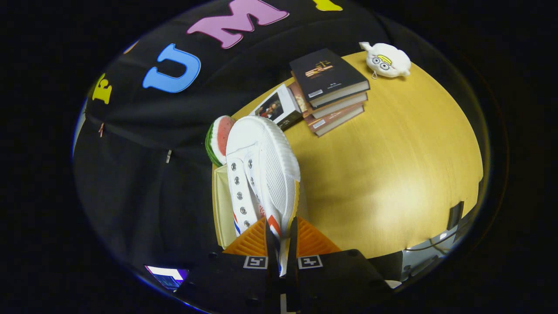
Q: Estimate the distance between the camera and the yellow wooden table @ <392, 174>.
A: 0.268 m.
Q: Which of point <234, 129> and the toy watermelon slice @ <216, 140> is at the greater distance from the camera?
A: The toy watermelon slice @ <216, 140>.
Q: How far off is point <180, 96> from whoever took this picture?
A: 0.597 m.
Q: Please tell me the depth of point <317, 253> as seen from the camera.
A: 0.074 m.
Q: Is point <200, 189> more in the foreground than point <390, 212>? (Y/N)
A: N.
Q: Distance of point <320, 202> from the lens?
A: 0.368 m.
